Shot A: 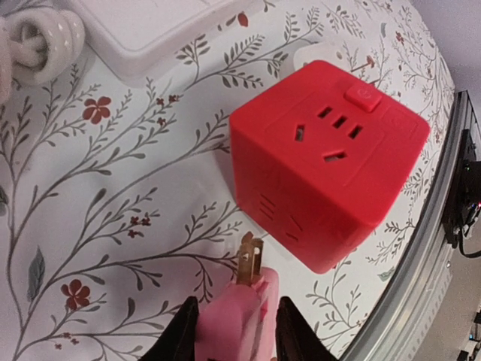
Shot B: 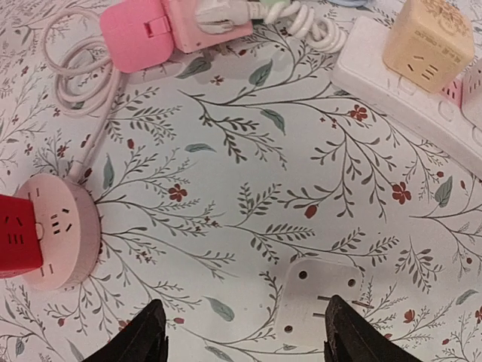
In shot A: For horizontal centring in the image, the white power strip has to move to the right.
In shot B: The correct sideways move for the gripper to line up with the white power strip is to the right.
